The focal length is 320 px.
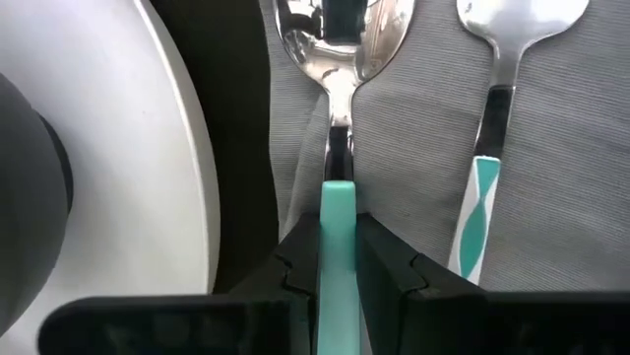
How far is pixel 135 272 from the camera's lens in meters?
0.142

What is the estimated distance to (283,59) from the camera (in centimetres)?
9.9

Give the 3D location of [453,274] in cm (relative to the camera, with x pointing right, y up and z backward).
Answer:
(2.9, -2.0, -6.5)

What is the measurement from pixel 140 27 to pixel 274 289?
102 millimetres

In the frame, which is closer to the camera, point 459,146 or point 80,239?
point 459,146

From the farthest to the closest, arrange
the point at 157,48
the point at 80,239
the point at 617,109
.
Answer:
the point at 80,239 → the point at 157,48 → the point at 617,109

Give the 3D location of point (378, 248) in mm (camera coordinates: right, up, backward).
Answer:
(16, -18, -78)

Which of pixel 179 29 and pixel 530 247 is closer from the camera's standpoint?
pixel 530 247

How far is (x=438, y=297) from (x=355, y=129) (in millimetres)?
54

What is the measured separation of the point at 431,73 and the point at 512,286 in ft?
0.207

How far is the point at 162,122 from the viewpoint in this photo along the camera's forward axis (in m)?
0.118

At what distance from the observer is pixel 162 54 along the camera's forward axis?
0.106 m

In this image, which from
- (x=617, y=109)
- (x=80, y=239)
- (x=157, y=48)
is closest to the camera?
(x=617, y=109)

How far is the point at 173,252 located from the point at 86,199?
0.170 feet

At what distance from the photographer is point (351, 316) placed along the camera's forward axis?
0.098 metres

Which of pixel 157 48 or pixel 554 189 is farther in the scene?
pixel 157 48

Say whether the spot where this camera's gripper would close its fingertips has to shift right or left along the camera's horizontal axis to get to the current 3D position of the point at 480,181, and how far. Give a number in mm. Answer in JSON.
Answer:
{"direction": "right", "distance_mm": 35}

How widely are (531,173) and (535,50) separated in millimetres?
31

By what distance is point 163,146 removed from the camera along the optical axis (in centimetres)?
12.0

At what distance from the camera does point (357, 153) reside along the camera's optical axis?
9.3 centimetres

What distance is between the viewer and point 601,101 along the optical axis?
7.6 cm

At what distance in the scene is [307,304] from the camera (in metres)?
0.063

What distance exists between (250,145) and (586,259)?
104mm

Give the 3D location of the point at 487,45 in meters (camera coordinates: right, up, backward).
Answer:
(0.046, 0.034, -0.083)

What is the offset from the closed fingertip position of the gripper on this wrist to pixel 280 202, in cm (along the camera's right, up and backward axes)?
(-2.2, 0.9, -0.2)

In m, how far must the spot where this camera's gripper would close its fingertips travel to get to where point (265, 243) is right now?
0.031

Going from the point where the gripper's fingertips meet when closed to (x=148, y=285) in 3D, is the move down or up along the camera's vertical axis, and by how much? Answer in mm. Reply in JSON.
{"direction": "down", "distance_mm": 29}
